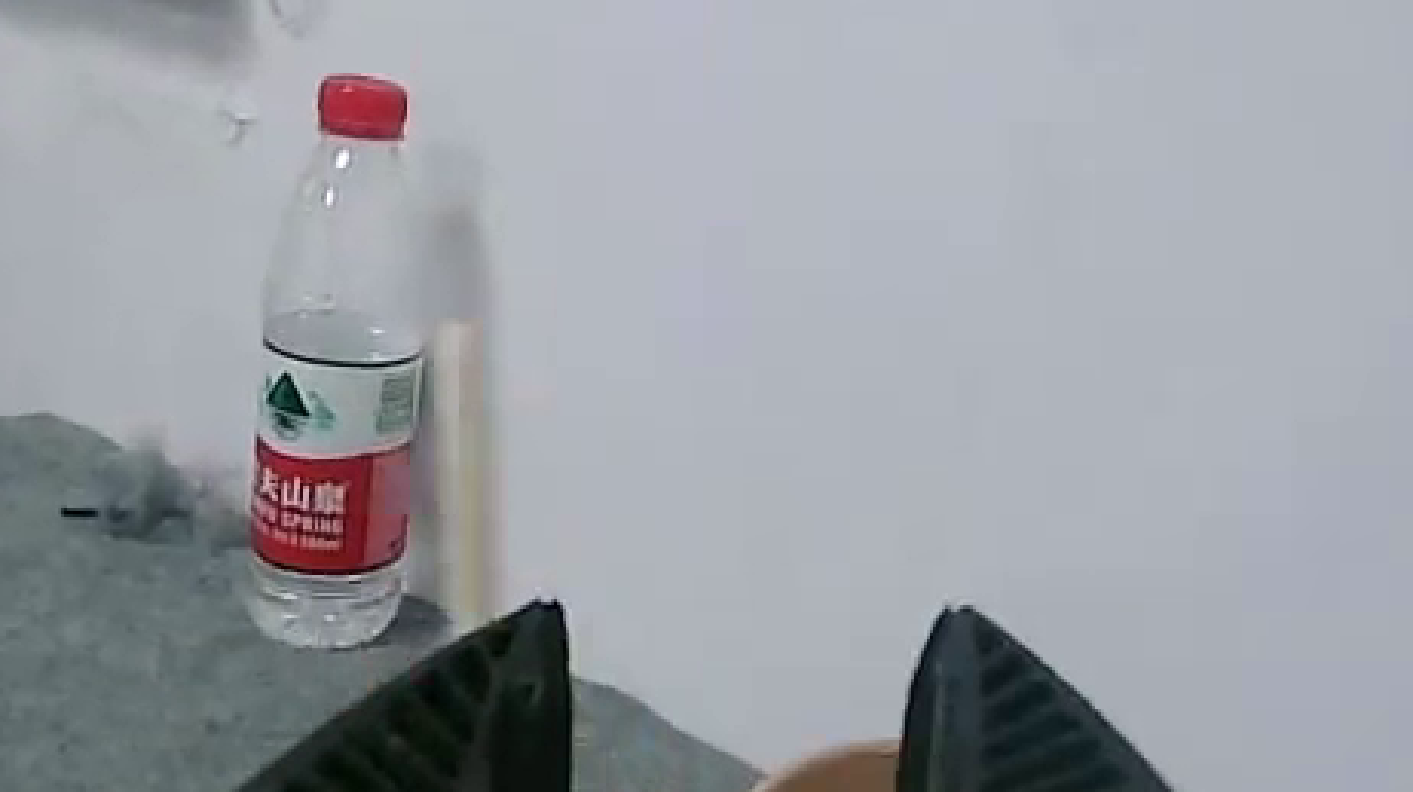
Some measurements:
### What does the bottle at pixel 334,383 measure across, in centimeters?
6.4 cm

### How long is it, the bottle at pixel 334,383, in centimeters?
23.3 cm

